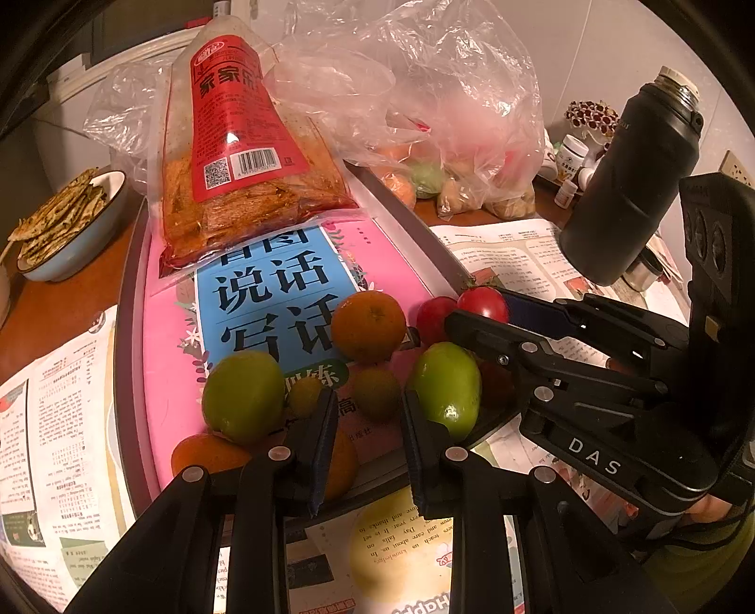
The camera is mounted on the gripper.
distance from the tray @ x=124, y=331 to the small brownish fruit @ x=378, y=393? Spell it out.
Sixteen centimetres.
